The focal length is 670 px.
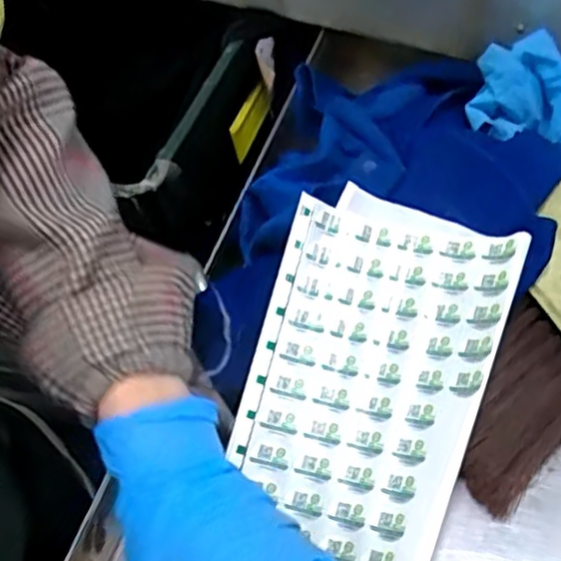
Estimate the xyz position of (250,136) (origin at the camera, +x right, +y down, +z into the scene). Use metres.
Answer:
(-0.025, -0.132, 0.663)

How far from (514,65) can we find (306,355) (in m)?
0.296

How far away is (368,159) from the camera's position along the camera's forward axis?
0.502 m

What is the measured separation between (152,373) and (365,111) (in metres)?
0.302

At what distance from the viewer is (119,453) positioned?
0.315m

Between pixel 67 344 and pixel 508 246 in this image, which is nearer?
pixel 67 344

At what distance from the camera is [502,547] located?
0.347 metres

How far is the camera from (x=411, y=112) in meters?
0.528

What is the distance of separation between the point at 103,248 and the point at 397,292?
0.168m

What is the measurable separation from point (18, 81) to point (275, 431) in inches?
8.56

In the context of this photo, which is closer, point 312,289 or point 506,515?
point 506,515

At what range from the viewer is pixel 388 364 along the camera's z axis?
0.390 m

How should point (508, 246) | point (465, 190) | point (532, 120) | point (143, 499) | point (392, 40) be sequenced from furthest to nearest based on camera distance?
point (392, 40) → point (532, 120) → point (465, 190) → point (508, 246) → point (143, 499)

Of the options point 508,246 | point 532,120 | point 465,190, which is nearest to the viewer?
point 508,246

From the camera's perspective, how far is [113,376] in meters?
0.320

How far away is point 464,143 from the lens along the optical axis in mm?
486

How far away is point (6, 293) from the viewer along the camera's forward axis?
35.1cm

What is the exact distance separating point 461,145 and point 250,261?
17.2cm

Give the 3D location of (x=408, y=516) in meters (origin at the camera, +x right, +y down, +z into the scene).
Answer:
(0.068, 0.126, 0.342)

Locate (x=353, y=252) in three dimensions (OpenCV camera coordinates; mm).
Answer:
(46, -17, 422)

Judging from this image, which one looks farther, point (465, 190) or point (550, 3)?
point (550, 3)

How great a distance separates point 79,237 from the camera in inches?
13.30

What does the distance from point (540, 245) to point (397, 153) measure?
12.9 centimetres
